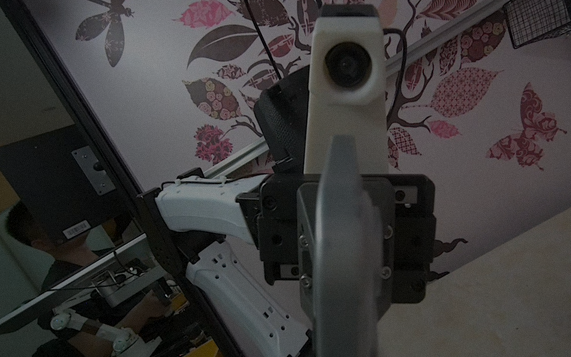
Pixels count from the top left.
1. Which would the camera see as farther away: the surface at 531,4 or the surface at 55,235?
the surface at 55,235
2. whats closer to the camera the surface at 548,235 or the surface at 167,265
the surface at 167,265
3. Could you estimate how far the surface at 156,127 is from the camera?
about 30.9 inches
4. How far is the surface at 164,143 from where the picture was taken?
about 31.0 inches
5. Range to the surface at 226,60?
about 29.6 inches
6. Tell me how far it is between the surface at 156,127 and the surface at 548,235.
about 33.8 inches
